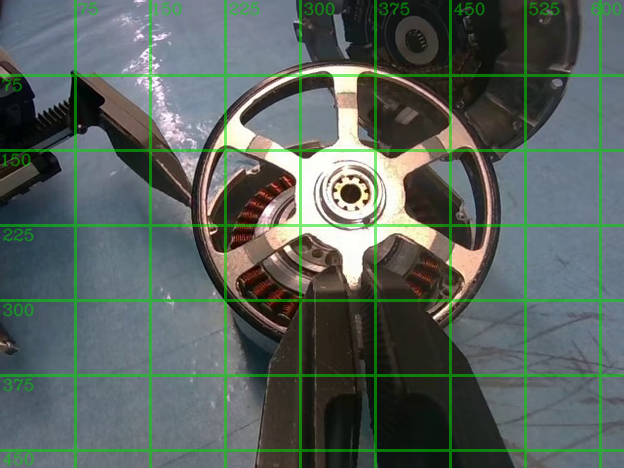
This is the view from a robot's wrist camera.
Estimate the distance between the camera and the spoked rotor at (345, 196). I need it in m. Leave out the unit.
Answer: 0.10
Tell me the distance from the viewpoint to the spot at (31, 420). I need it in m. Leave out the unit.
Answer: 0.13
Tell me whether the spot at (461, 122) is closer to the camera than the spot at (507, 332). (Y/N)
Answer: Y
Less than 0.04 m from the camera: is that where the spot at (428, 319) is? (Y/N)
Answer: N
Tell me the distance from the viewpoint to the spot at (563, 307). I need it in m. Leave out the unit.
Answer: 0.15
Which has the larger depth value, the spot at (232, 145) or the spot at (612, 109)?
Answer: spot at (612, 109)
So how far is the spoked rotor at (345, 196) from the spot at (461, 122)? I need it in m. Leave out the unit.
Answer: 0.04
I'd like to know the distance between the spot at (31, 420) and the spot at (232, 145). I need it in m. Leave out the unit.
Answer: 0.12
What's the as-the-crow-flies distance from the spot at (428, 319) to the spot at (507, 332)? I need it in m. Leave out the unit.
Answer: 0.08
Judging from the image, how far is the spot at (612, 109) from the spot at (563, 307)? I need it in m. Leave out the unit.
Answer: 0.15
